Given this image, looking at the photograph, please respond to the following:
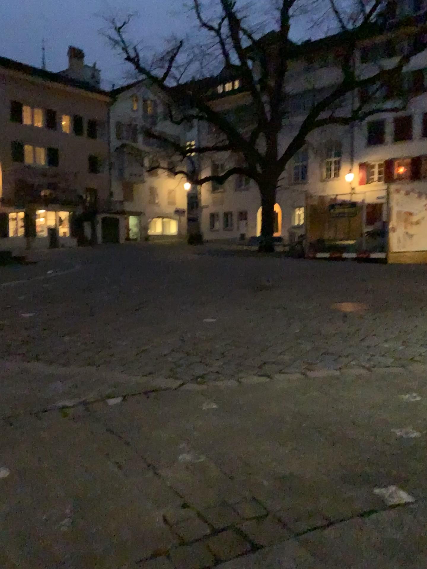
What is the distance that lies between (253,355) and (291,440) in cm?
150

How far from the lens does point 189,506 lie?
1391 mm

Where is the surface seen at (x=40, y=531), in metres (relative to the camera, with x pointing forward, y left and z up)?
(1.29, 0.47, -0.69)

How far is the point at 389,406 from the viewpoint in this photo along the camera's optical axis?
2223 mm

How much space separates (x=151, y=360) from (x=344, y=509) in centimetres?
207

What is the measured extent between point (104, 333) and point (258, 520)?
3.00 metres

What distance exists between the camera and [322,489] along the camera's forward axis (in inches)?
59.2

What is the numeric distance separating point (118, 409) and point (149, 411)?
16 cm

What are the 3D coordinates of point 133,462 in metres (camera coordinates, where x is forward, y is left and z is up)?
(1.70, 0.28, -0.66)

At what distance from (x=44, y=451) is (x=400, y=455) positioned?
4.38 ft

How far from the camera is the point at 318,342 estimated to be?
372 cm

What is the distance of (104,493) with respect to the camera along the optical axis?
148 cm

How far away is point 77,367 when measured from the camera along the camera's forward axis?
3.10m

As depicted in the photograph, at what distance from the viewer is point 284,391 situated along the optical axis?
2.52 metres

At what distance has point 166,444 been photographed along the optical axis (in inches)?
72.8

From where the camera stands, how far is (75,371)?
3.00 m

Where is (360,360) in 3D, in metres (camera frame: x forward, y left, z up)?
(3.14, -0.98, -0.54)

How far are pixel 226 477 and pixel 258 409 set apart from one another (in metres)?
0.70
